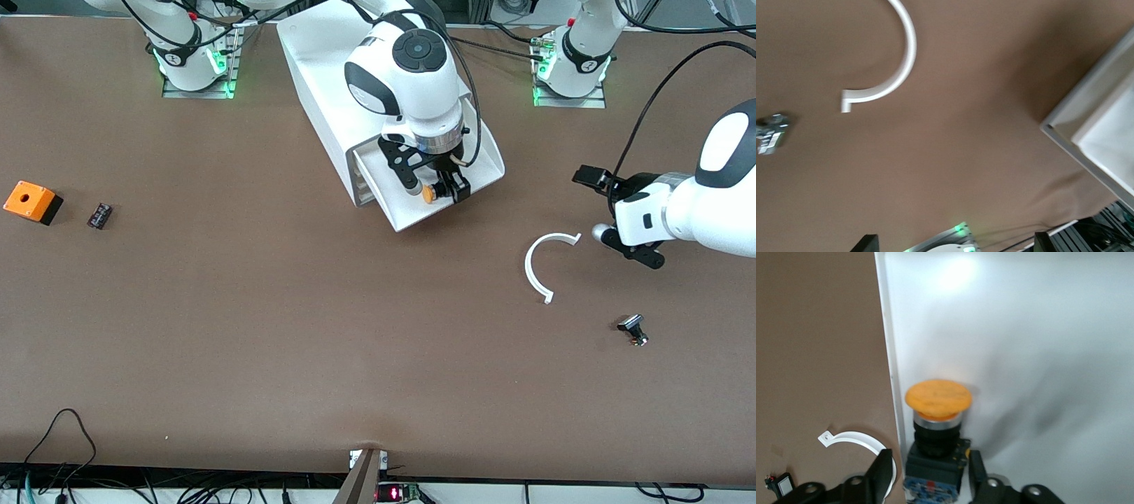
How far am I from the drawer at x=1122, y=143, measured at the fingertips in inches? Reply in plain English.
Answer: From the end effector fingertips to the drawer at x=1122, y=143 it is 14.2 inches.
